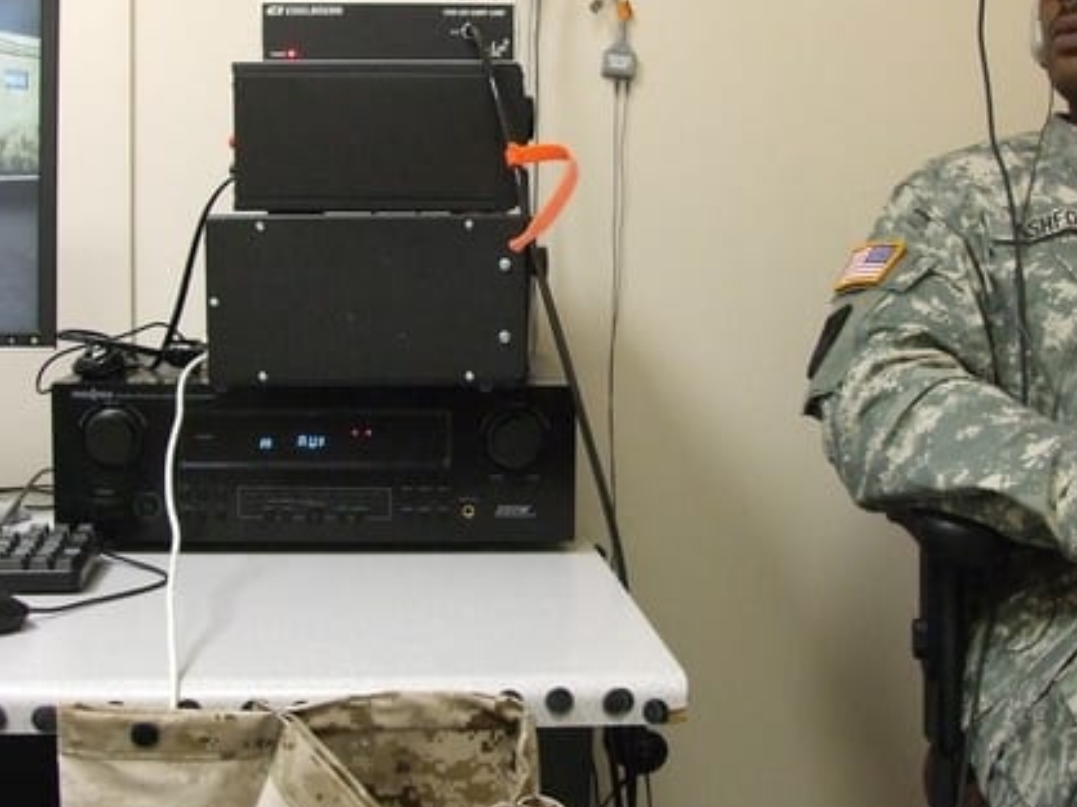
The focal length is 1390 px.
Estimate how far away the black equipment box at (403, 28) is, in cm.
134.8
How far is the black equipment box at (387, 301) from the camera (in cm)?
119.2
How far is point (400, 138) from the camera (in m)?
1.203
